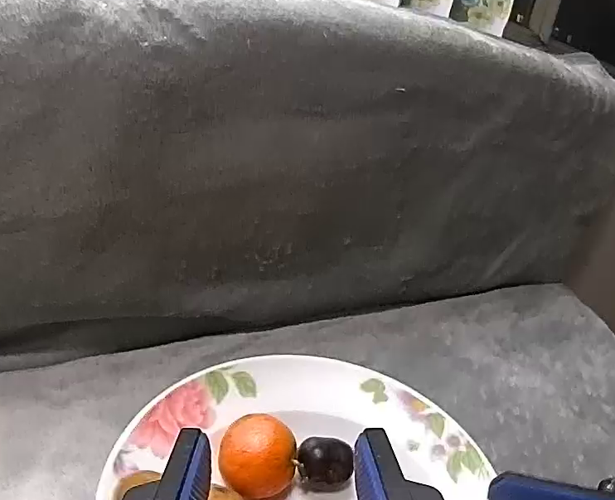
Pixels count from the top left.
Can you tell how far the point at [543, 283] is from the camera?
Close to 434 mm.
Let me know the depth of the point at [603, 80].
It's about 361 mm away.
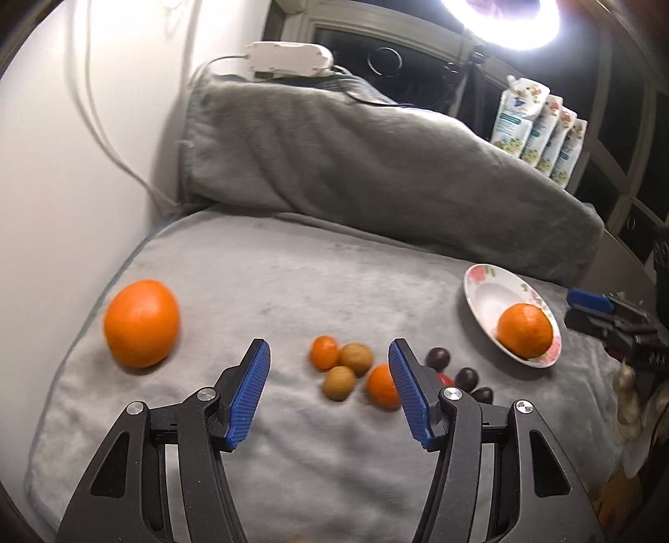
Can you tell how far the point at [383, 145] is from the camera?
Close to 287 mm.
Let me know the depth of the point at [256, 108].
It's about 273 mm away.
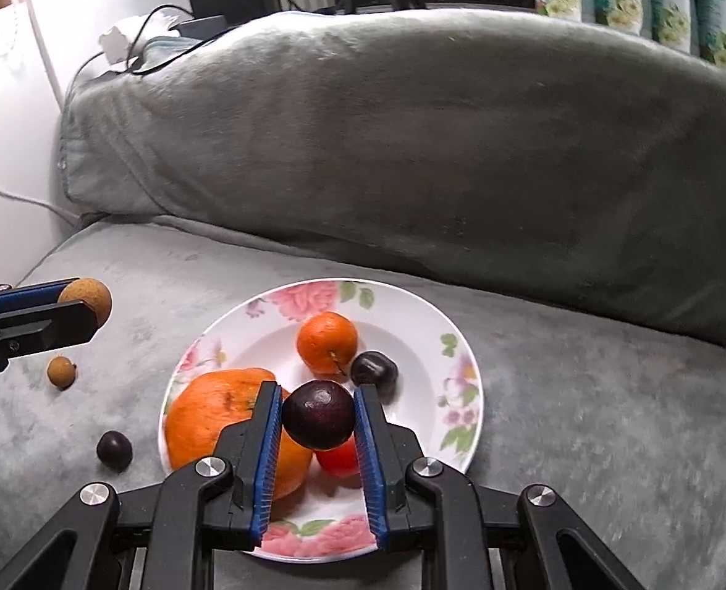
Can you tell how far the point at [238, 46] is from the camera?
Close to 237 mm.
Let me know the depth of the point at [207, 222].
It's about 395 mm away.
